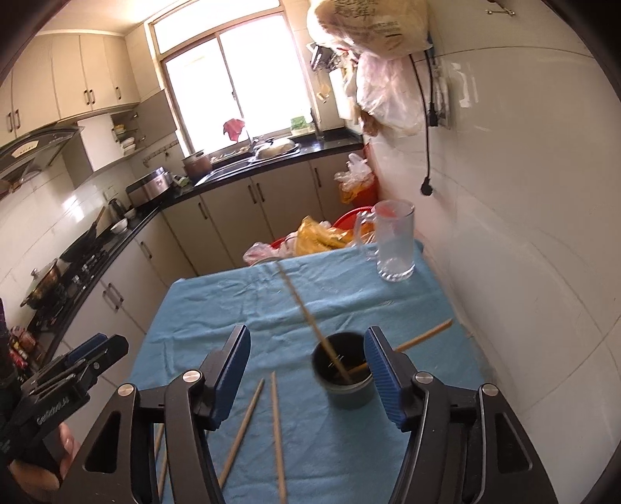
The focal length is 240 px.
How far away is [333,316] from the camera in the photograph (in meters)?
0.440

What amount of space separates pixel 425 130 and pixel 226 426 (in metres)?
0.753

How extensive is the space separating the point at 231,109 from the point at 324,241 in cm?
155.6

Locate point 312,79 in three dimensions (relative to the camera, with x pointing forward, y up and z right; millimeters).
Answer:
(1358, 1396, 48)

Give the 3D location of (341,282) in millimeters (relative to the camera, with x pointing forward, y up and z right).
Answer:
(512, -30, 77)

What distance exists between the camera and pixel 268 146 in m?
1.446

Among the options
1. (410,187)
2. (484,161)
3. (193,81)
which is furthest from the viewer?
(193,81)

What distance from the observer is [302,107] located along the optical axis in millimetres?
1589

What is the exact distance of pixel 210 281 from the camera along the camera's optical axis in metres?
0.628

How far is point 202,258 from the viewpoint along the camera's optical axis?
1732 millimetres

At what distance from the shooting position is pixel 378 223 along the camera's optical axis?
0.420 metres

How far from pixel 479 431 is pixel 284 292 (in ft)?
1.608

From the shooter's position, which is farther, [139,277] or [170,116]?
[170,116]

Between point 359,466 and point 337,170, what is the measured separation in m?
1.406

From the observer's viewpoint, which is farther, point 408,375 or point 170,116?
point 170,116

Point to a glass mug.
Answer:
[394, 240]

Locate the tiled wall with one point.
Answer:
(524,233)

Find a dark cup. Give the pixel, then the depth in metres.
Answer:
[344,378], 0.279 metres

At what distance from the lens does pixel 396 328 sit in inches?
15.24

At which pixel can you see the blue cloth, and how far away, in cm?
[241,310], 51.1 cm

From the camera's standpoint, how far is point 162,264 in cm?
141.4
